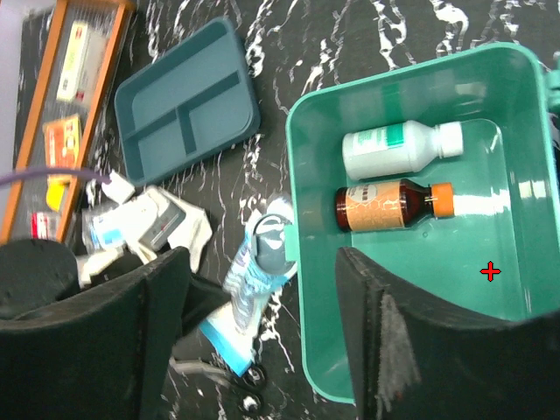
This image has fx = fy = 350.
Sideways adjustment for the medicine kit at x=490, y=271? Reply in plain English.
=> Taken left-right from the claw, the medicine kit at x=490, y=271 is located 19.1 centimeters to the right.
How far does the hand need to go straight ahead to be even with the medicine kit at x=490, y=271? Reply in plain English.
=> For the fingertips to be even with the medicine kit at x=490, y=271, the arm must advance 6.4 centimeters.
